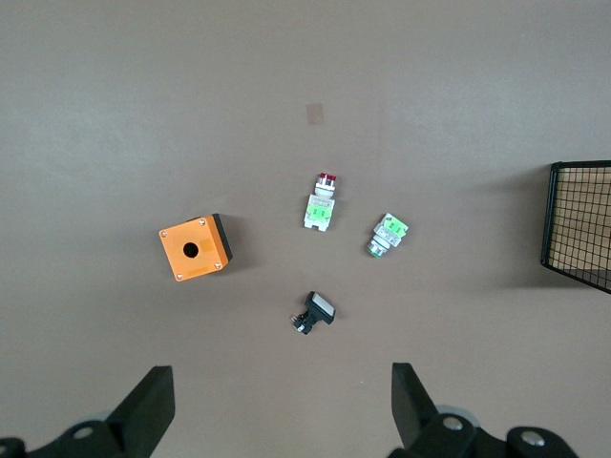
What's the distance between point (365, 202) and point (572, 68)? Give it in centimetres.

34.4 cm

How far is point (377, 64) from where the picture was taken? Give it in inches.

20.6 in

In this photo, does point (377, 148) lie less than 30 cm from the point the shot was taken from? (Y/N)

N

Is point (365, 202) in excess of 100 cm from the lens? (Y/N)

N

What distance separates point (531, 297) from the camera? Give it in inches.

22.6 in

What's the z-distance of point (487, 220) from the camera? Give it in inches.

21.9 in

